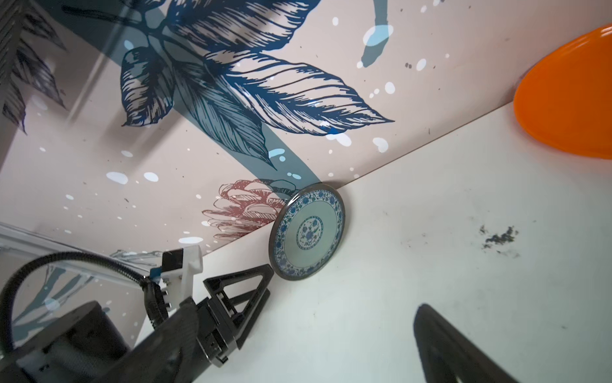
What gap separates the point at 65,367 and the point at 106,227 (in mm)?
426

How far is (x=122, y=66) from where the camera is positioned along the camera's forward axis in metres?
0.261

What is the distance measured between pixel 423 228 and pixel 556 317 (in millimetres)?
112

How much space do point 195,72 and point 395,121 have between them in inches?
10.31

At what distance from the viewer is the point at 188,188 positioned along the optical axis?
16.13 inches

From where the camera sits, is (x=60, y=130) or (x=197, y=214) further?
(x=197, y=214)

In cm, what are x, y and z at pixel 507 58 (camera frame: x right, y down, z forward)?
(22.4, -13.8, 24.3)

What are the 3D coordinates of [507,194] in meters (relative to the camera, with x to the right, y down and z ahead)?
(0.196, 0.003, 0.215)

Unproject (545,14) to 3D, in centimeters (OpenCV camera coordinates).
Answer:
(23.6, -16.3, 21.5)

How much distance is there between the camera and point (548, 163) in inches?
8.09

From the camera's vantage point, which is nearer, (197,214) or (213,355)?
(213,355)

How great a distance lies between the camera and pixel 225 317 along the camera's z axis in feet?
0.745

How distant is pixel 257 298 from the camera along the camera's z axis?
25.5 centimetres

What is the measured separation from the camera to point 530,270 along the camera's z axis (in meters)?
0.179

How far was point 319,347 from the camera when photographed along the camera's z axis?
0.257 m

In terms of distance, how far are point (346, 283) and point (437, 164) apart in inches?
7.04

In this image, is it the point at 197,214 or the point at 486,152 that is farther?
the point at 197,214

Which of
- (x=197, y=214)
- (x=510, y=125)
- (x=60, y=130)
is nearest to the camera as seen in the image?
(x=510, y=125)

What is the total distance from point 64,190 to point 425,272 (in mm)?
614

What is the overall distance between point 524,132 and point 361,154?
181mm

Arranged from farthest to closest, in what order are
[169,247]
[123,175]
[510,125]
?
1. [169,247]
2. [123,175]
3. [510,125]

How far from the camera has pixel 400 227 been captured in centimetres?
26.7

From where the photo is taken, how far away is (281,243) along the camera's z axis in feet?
1.247
